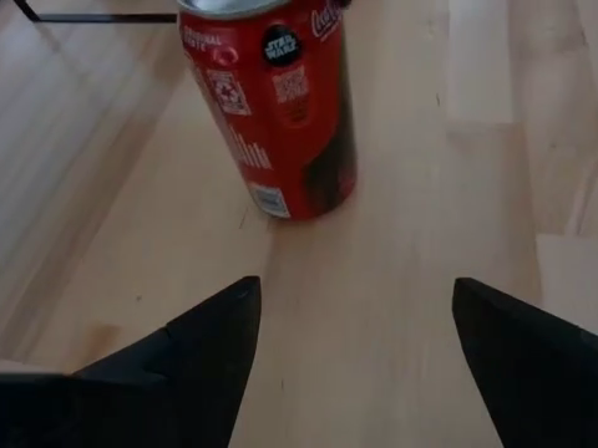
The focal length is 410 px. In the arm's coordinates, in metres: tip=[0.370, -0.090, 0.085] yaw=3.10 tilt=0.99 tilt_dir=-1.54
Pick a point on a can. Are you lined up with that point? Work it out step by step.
Can: at (264, 49)
Going straight down, the gripper lands at: (368, 385)
Gap right in the image: about -0.027 m
Gap up in the image: about 0.082 m
Image right, in the arm's axes = (cos(yaw), sin(yaw)) = (cos(3.10), sin(3.10)) = (-0.999, 0.042)
Image up, in the arm's axes = (-sin(yaw), cos(yaw)) = (-0.042, -0.999)
Move = gap right * image right + gap up * image up = -0.027 * (-0.999, 0.042) + 0.082 * (-0.042, -0.999) = (0.024, -0.083) m
New position = tip + move = (0.370, -0.090) + (0.024, -0.083) = (0.394, -0.173) m
Length of the move = sqrt(0.024^2 + (-0.083)^2) = 0.086 m
Lined up (within 0.02 m)? 0.086 >= 0.02, so no
